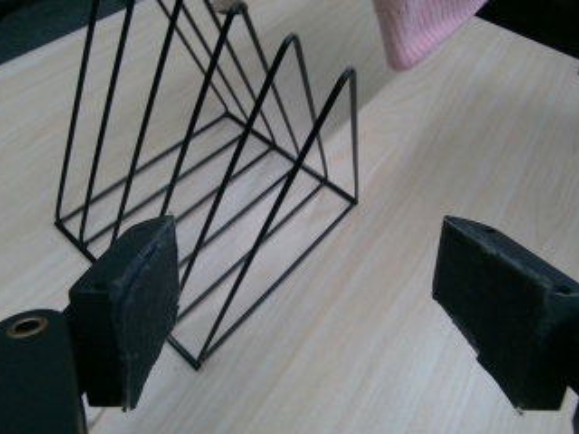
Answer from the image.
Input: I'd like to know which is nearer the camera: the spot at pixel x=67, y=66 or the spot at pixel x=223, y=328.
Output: the spot at pixel x=223, y=328
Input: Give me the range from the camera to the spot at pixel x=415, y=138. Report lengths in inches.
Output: 16 inches
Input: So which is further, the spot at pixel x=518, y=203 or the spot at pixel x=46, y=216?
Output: the spot at pixel x=518, y=203
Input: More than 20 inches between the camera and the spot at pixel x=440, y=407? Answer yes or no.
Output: no
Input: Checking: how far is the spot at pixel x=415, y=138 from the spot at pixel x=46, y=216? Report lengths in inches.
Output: 14 inches
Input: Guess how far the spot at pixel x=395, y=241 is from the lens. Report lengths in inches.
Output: 13 inches
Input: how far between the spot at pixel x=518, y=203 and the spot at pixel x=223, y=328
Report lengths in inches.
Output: 12 inches
